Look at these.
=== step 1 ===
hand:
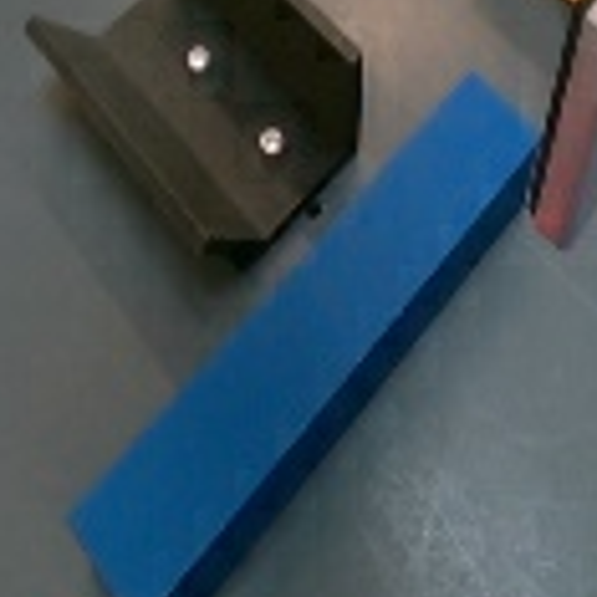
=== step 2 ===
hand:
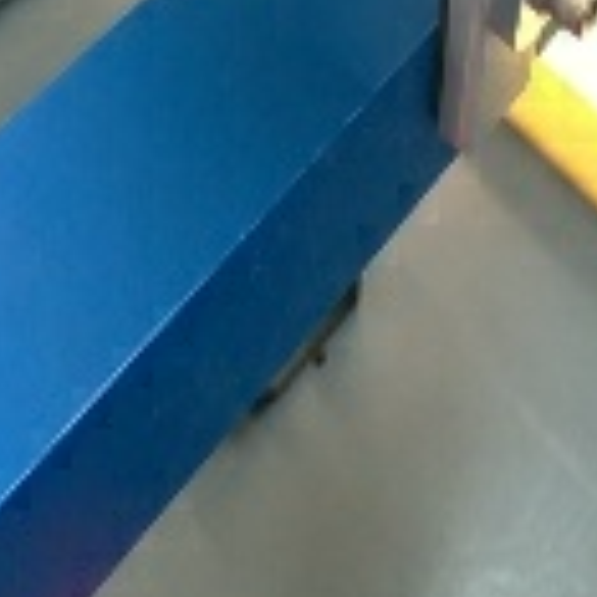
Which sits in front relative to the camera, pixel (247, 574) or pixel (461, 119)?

Pixel (461, 119).

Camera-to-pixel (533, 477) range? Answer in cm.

About 37.0 cm.

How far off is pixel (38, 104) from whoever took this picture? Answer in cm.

About 11.8 cm.

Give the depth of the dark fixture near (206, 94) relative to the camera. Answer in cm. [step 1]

About 36.2 cm.

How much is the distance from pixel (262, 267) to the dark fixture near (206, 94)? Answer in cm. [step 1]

About 7.1 cm.

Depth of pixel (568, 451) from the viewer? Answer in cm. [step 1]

About 30.1 cm.

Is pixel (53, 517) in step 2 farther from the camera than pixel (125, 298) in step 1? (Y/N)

N.

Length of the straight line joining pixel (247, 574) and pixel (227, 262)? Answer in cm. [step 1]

About 9.6 cm.

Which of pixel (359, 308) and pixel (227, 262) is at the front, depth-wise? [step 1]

Pixel (359, 308).

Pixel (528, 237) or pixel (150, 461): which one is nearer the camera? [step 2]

Pixel (150, 461).

